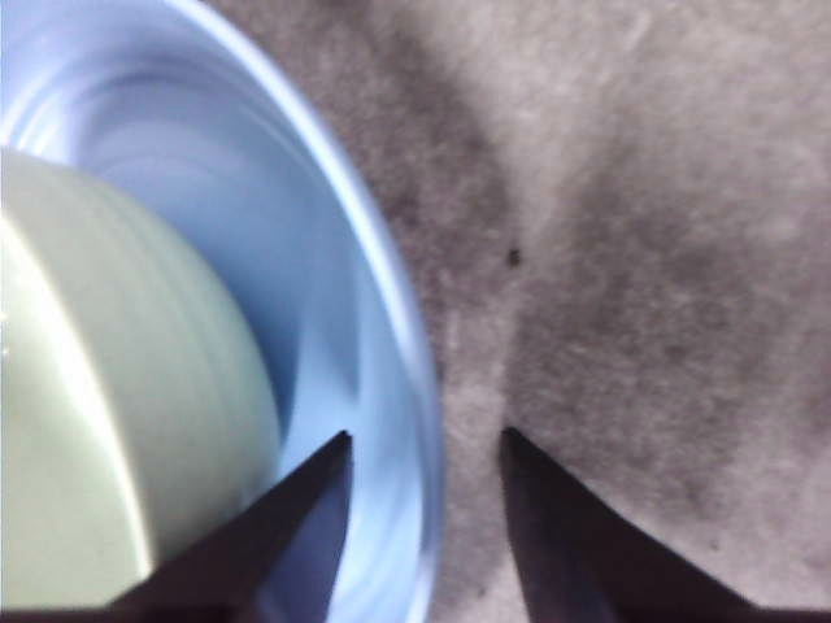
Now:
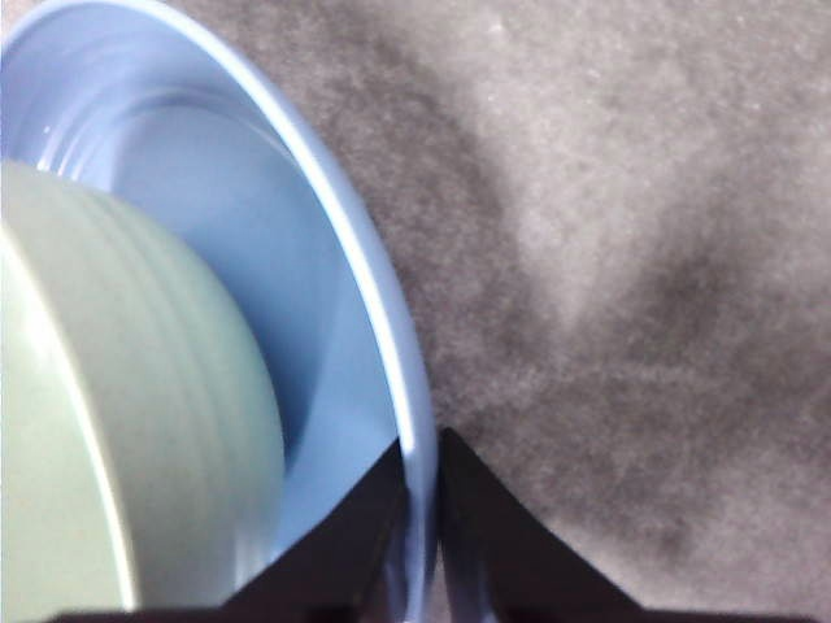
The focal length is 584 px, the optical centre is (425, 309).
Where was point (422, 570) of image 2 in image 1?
moved
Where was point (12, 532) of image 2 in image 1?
out of view
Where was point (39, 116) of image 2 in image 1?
out of view
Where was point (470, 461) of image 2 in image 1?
on the gripper
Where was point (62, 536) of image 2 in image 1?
out of view
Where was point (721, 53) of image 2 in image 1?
out of view
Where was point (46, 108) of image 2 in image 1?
out of view
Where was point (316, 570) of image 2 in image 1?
on the gripper
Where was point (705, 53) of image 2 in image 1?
out of view
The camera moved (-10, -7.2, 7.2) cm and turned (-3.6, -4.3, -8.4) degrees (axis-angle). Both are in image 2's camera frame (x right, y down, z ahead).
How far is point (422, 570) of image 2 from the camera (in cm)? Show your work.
Match in image 1: it moved, so can't triangulate
Depth by eye ~ 9.0 cm
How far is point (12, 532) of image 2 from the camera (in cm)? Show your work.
Match in image 1: out of view, so can't triangulate
Depth by eye ~ 15.6 cm
